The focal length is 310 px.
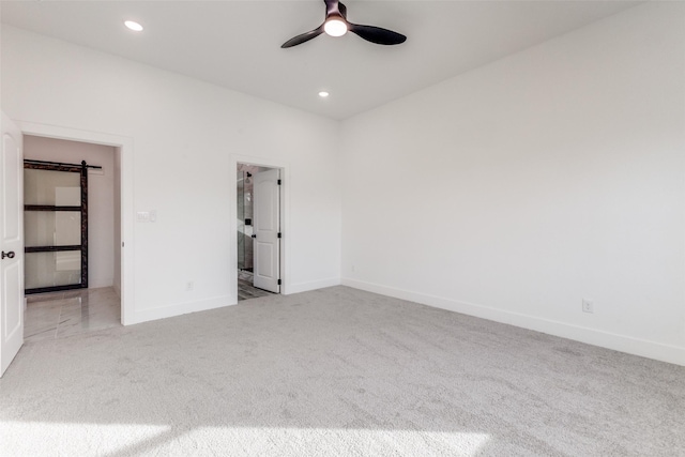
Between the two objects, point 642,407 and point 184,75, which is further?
point 184,75

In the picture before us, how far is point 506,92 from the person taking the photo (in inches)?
142

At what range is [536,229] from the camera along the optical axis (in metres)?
3.42

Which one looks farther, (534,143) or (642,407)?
(534,143)

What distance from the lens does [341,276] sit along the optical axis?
19.0 feet

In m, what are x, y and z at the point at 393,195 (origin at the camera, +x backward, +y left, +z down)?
(-4.92, -0.79, -0.52)

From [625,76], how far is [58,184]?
7681 millimetres

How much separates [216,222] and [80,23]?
2.39m

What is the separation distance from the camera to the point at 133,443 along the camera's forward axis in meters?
1.69

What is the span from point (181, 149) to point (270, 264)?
2251 millimetres

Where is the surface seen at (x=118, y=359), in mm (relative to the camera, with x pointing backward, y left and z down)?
(-2715, 1935, 1127)

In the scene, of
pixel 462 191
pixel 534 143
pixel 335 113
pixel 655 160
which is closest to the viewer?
pixel 655 160

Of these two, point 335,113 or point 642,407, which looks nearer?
point 642,407

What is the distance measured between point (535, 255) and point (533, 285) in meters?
0.33

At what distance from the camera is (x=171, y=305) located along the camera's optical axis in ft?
12.8

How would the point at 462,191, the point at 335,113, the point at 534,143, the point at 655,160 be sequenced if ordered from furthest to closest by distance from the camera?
the point at 335,113, the point at 462,191, the point at 534,143, the point at 655,160

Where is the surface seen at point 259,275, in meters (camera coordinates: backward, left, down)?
(-5.60, 1.48, 0.84)

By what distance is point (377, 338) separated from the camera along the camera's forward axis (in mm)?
3207

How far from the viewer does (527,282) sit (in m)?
3.50

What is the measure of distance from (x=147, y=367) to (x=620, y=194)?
14.4ft

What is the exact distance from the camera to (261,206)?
546 cm

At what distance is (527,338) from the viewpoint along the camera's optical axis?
3.20 metres

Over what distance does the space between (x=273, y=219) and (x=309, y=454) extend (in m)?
3.92
